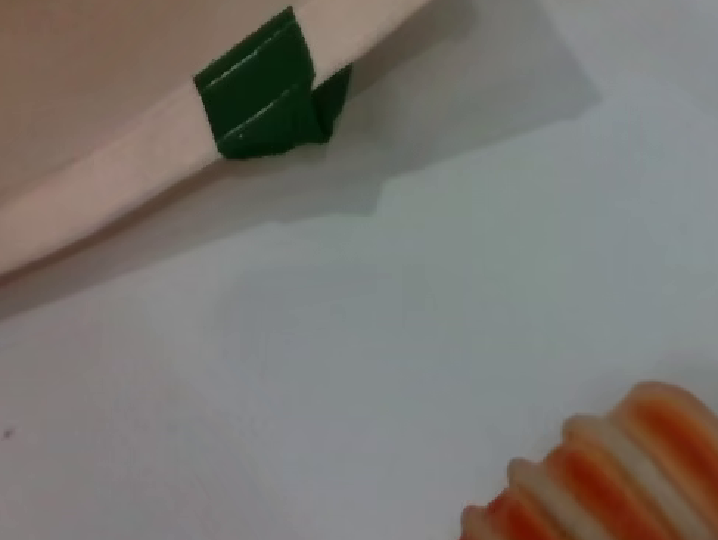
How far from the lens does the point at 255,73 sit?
26.2 cm

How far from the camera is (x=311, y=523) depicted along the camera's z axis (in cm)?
22.9

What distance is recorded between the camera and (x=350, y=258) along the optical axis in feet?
0.862

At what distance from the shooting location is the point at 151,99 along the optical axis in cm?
29.8

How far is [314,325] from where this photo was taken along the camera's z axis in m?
0.255

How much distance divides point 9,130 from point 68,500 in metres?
0.135

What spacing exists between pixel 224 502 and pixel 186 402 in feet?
0.104

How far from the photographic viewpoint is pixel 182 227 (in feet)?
0.930

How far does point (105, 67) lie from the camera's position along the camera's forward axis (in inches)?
12.39

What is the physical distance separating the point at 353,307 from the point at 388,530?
0.206 ft

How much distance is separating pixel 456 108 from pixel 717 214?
8.5cm

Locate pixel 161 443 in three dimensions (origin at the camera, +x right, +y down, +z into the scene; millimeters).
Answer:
(-54, 48, 250)

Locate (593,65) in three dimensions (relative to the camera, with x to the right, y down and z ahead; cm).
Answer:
(7.3, -6.3, 27.4)

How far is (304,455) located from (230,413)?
2.5 centimetres

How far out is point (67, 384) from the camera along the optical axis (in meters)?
0.267

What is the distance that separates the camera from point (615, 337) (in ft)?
0.761

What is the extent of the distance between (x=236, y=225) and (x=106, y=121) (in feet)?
0.204

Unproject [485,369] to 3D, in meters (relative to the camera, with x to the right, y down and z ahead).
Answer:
(0.034, 0.026, 0.237)
